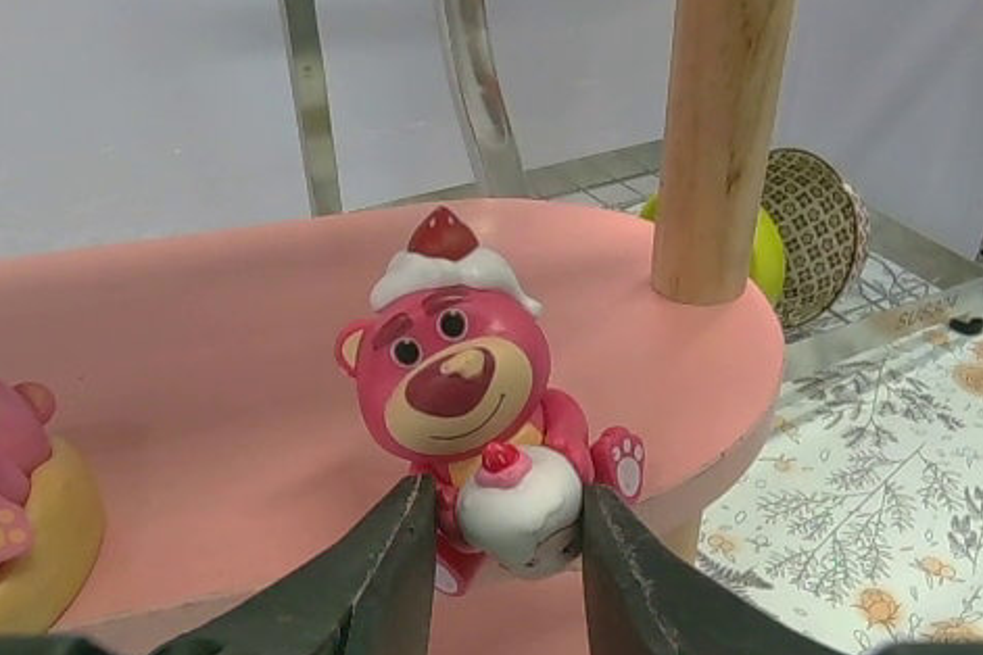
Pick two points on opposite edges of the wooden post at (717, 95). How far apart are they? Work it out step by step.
True size ≈ 2.9 cm
Edges: (668, 91), (776, 101)
Size in the image = √((776 - 668)² + (101 - 91)²) = 108 px
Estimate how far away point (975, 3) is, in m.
0.606
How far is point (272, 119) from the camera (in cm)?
59.5
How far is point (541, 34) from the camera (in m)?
0.699
